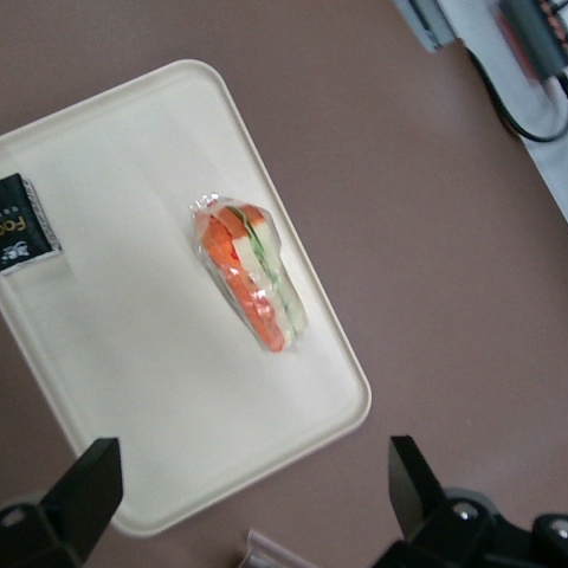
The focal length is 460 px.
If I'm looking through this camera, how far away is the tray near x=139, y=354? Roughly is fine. approximately 17 inches
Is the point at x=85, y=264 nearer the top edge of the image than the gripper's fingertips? yes
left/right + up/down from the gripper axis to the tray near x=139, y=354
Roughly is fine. left: 5 inches / down: 2 inches
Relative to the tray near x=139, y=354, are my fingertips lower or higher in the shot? lower
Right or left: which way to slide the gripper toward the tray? left
